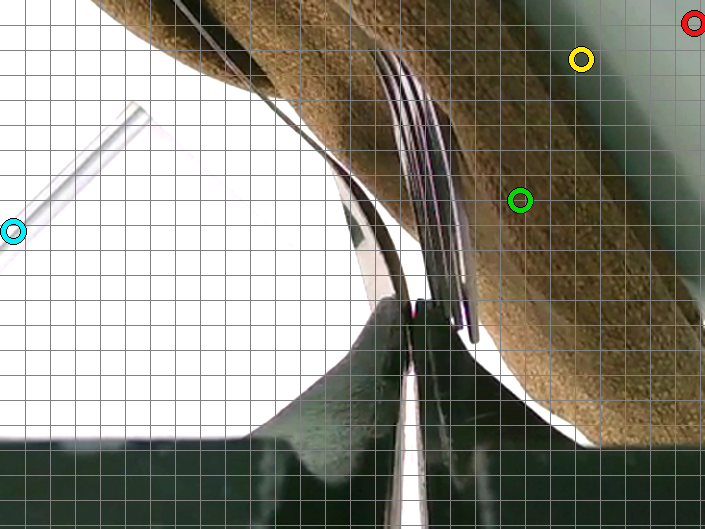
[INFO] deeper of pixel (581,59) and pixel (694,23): Pixel (581,59)
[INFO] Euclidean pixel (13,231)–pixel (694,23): 994 mm
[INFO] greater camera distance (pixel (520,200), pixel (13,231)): Pixel (13,231)
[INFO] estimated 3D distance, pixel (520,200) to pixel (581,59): 22 mm
